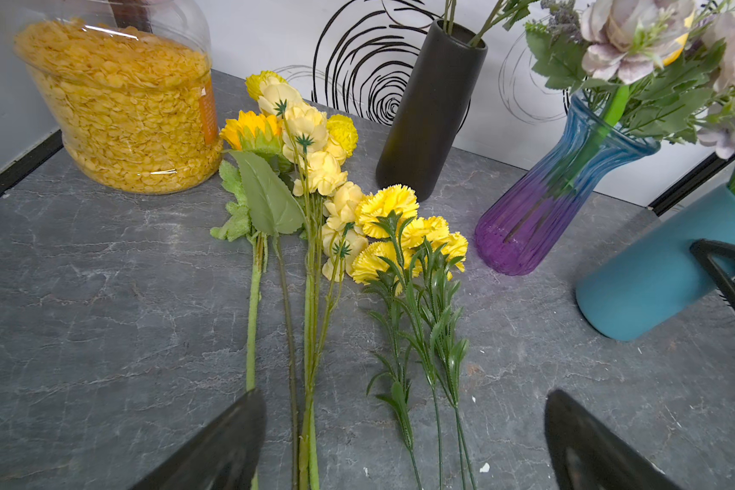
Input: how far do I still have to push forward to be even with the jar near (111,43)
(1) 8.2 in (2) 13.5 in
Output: 1
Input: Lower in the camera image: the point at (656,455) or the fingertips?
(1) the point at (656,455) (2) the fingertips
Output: 1
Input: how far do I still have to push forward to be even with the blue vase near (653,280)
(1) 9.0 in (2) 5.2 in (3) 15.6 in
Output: 1
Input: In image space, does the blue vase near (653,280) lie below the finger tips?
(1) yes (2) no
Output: 2
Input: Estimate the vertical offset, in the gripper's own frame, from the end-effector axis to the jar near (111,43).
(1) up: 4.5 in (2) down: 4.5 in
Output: 1
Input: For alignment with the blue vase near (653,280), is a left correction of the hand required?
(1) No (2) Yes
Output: 1
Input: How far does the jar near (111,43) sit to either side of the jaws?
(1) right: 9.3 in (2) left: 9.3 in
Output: 2
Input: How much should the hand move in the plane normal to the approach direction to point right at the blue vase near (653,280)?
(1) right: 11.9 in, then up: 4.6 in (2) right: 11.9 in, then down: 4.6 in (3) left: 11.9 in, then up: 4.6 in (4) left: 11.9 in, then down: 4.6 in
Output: 2
